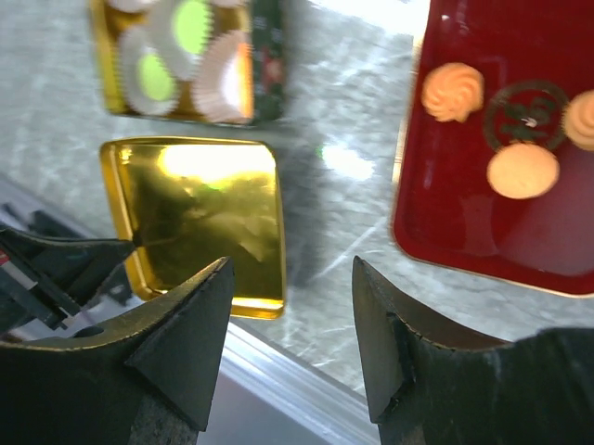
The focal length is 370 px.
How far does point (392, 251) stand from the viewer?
33.7cm

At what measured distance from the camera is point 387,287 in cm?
10.8

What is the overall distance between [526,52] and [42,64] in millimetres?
518

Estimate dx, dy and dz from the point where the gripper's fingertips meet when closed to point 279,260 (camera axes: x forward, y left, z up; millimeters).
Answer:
(209, 18, -21)

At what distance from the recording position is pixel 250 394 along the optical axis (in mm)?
494

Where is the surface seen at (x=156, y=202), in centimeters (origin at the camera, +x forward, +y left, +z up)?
(36.5, 14.8, 1.8)

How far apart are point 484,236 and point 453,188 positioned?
48 millimetres

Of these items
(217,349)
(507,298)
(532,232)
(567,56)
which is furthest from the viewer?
(507,298)

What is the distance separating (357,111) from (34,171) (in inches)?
19.23

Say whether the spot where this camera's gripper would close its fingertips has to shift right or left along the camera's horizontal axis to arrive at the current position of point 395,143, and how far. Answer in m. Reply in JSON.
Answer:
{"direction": "right", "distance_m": 0.081}

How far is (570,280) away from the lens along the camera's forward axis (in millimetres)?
277

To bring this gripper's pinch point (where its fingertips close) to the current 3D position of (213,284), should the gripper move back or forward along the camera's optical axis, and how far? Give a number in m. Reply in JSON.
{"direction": "back", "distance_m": 0.031}

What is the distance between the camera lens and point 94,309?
57.0cm

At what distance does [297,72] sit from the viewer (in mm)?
316

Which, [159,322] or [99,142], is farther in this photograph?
[99,142]

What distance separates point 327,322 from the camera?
397mm

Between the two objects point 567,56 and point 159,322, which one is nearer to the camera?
point 159,322

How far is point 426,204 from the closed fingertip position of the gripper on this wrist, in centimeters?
19.4

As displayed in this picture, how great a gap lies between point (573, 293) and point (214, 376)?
27.8cm

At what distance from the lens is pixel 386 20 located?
0.274m

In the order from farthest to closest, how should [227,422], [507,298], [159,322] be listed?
[227,422]
[507,298]
[159,322]

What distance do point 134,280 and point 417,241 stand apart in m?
0.302

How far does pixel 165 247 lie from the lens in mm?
388

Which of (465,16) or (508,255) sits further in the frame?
(508,255)

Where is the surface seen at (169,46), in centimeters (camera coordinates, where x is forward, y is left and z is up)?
(34.0, 12.7, 16.3)

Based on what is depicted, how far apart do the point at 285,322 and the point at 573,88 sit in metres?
0.341

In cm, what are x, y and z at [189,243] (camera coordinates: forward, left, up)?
(38.0, 11.9, -2.4)
